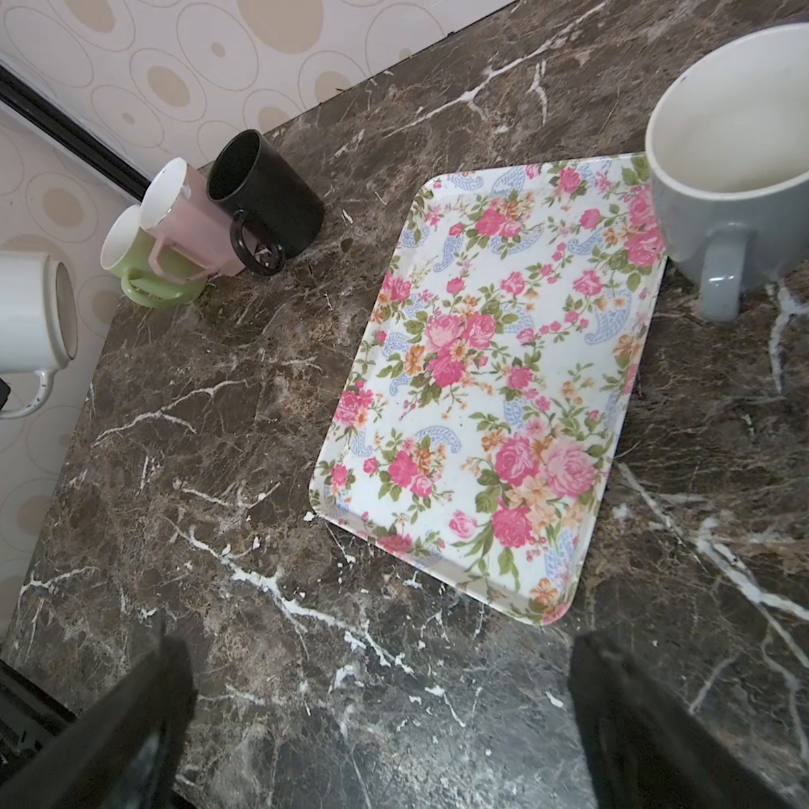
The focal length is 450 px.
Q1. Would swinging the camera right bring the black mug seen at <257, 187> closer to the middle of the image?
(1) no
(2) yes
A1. 1

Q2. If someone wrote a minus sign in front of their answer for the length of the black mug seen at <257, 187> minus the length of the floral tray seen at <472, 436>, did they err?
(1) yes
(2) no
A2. 2

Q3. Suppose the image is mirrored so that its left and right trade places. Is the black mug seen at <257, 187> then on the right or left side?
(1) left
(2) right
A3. 2

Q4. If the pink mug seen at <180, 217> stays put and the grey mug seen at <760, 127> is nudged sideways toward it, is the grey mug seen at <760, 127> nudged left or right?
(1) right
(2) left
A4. 2

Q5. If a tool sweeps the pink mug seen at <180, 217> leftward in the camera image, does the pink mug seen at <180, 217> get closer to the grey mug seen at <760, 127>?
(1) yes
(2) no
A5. 2

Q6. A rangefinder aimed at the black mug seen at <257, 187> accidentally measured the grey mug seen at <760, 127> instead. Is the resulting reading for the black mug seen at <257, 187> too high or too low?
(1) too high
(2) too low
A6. 2

